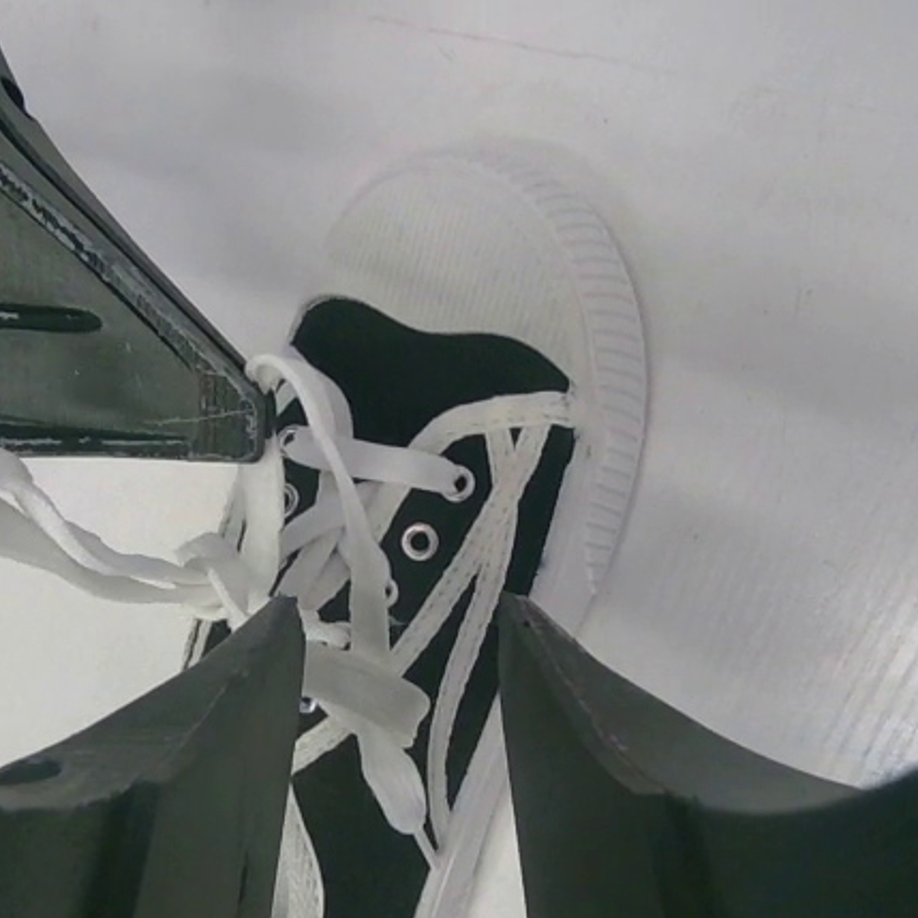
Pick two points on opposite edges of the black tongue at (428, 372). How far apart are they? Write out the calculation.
Actual size: about 2.6 cm
Edges: (414, 436), (437, 334)
Apparent size = sqrt((437 - 414)^2 + (436 - 334)^2) = 105 px
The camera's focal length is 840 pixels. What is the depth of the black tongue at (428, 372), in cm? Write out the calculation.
Distance = focal length * actual size / apparent size = 840 * 2.6 / 105 = 20.8 cm
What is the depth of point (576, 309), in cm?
19.0
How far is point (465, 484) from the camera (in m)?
0.193
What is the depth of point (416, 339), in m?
0.204
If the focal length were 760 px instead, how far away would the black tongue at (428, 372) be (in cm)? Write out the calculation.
Distance = focal length * actual size / apparent size = 760 * 2.6 / 105 = 18.8 cm
